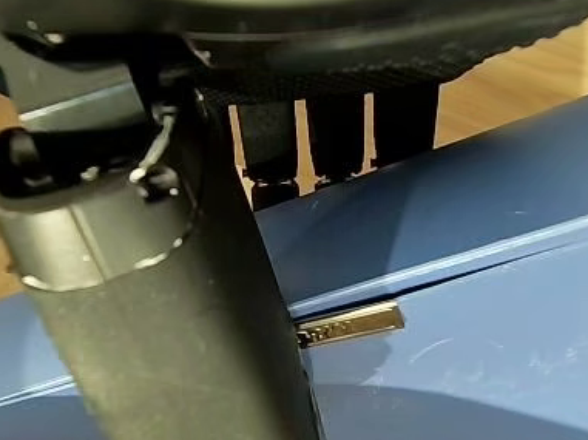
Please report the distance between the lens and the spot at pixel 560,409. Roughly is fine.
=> 4 inches.
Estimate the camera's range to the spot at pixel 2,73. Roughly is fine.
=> 2 inches.
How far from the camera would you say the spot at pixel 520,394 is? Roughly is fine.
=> 4 inches.
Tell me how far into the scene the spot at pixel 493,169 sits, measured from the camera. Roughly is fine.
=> 3 inches.
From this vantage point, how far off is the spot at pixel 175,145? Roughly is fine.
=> 2 inches.
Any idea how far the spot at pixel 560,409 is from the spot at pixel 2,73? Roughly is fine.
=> 5 inches.
